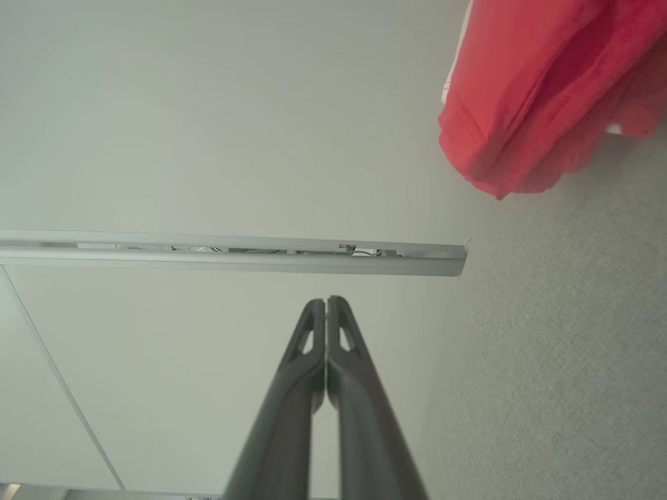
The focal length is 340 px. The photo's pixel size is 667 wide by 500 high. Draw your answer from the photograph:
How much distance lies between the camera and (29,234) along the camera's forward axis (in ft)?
2.238

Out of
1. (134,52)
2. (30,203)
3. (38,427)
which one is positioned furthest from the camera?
(38,427)

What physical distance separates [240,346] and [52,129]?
22.26 inches

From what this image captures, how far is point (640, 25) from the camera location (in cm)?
12.9

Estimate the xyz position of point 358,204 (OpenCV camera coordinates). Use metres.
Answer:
(0.047, -0.085, 0.660)

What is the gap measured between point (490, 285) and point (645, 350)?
172 mm

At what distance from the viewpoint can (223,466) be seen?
1.016 meters

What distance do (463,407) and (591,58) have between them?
33.3 cm

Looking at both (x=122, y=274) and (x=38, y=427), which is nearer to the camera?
(x=122, y=274)

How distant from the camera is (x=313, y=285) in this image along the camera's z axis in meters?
0.733

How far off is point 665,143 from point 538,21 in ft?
0.264

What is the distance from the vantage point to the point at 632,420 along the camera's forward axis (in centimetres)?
15.8

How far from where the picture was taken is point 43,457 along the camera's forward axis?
1.023 m

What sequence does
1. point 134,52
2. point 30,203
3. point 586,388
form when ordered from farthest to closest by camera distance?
point 30,203 > point 134,52 > point 586,388

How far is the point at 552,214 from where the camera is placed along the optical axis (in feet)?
0.790

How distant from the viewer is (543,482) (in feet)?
0.709

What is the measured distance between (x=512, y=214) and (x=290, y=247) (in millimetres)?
471

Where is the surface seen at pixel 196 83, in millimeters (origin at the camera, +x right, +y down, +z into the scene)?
(-223, -269, 567)

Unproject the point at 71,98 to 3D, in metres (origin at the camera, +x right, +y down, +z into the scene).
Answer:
(-0.445, -0.257, 0.577)

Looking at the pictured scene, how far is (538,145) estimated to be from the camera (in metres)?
0.169

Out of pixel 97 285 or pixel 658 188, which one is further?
pixel 97 285

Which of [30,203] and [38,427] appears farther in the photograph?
[38,427]

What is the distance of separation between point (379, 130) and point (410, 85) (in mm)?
81
